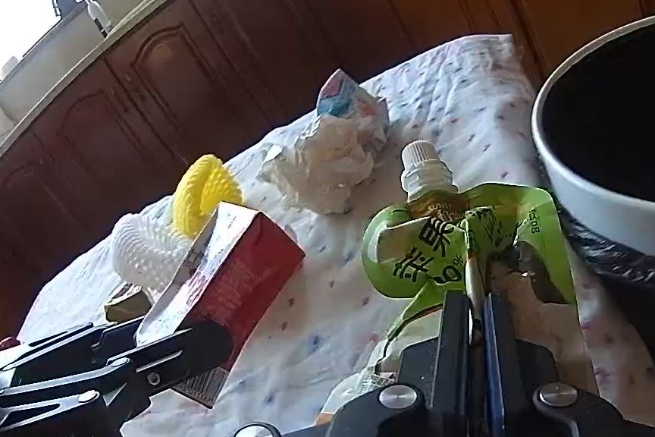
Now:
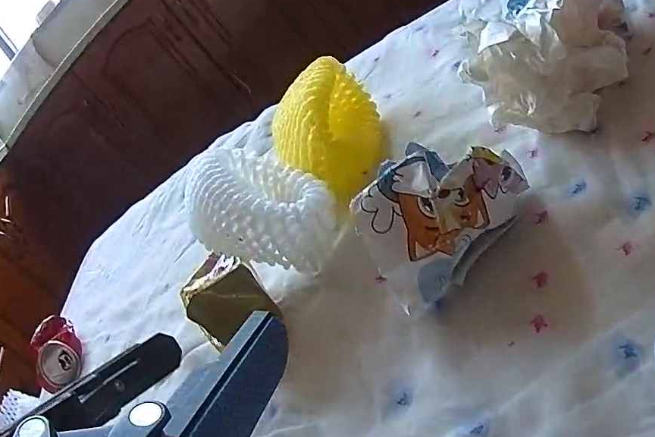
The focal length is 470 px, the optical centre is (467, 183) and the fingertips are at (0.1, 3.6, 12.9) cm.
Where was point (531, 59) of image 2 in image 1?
[290, 170]
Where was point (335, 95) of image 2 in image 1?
[209, 184]
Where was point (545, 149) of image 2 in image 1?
[317, 224]
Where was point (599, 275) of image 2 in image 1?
[315, 299]
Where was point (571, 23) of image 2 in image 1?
[322, 145]
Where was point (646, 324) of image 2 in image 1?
[329, 326]
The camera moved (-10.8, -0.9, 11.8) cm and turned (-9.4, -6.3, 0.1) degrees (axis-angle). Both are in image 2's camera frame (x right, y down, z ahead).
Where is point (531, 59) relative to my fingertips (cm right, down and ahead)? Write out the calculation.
In image 1: (290, 170)
Lens distortion: too large to triangulate
Estimated depth: about 18.0 cm
Right of the camera: about 2.5 cm
Down from the camera: about -4.9 cm
Offset = (right, down, depth) - fingertips = (2.5, -4.9, 18.0) - (0.1, 3.6, 12.9) = (2.4, -8.5, 5.1) cm
Would the fingertips close on that exact spot? no
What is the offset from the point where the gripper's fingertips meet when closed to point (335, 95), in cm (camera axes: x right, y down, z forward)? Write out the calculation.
In image 1: (209, 184)
Lens distortion: too large to triangulate
Estimated depth: about 27.1 cm
Right of the camera: about -8.0 cm
Down from the camera: about -5.3 cm
Offset = (right, down, depth) - fingertips = (-8.0, -5.3, 27.1) - (0.1, 3.6, 12.9) = (-8.1, -8.9, 14.2) cm
Would the fingertips close on that exact spot? no
